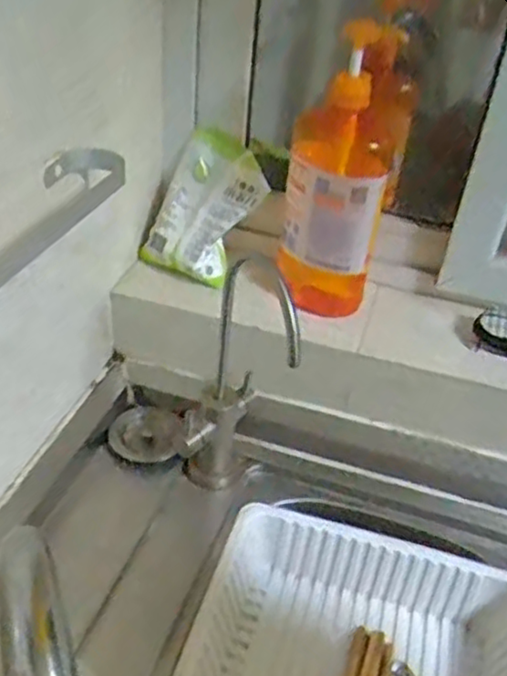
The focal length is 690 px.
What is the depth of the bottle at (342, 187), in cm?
68.8
